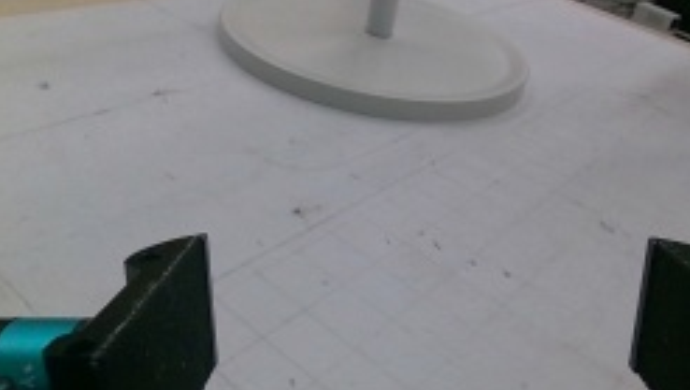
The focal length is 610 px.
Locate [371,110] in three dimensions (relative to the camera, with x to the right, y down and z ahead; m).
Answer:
(0.015, -0.046, 0.343)

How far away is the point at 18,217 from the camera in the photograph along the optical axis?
0.219 m

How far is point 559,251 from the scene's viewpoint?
0.259 m

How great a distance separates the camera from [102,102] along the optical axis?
1.003ft

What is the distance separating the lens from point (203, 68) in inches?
14.28

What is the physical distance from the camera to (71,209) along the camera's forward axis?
9.00 inches

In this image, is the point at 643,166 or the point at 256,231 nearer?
the point at 256,231

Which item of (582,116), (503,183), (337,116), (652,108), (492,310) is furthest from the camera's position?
(652,108)

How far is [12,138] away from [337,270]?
153 mm

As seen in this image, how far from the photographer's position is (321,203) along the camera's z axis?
26.1 centimetres

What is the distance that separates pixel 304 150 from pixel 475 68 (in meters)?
0.167

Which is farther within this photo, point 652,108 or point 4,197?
point 652,108

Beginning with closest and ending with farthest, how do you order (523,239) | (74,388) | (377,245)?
1. (74,388)
2. (377,245)
3. (523,239)

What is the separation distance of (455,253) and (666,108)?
0.297m

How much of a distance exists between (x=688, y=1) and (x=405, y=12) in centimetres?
279.3

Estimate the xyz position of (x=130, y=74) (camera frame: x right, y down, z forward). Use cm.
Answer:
(-11.6, -6.5, 33.8)

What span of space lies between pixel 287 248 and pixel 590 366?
11.6cm

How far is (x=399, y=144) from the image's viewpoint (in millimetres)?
321

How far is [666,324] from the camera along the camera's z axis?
0.092m

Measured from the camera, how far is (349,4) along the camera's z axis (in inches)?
18.75

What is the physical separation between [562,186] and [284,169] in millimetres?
144

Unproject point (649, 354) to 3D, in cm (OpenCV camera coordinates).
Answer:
(5.1, 2.7, 9.8)

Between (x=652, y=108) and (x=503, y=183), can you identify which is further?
(x=652, y=108)
